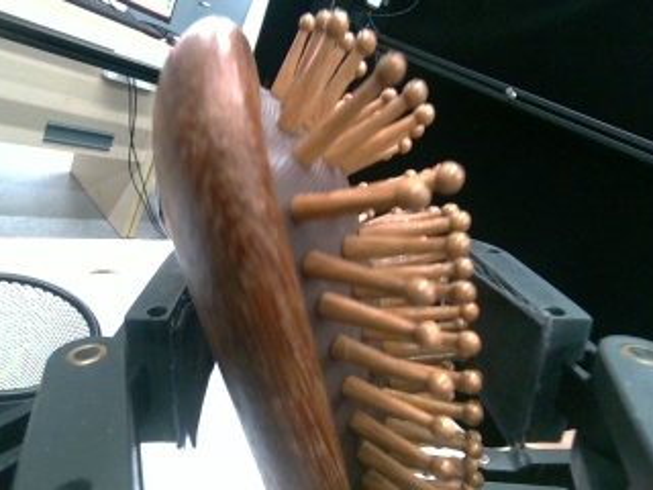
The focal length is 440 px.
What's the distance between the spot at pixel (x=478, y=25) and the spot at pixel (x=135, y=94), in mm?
1034 millimetres

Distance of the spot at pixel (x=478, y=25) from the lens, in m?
1.214 metres

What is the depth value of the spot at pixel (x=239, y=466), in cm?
31.3 centimetres

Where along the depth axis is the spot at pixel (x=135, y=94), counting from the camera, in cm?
137.3 centimetres

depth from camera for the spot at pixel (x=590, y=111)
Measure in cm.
106.4 centimetres

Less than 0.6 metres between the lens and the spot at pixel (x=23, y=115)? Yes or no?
No

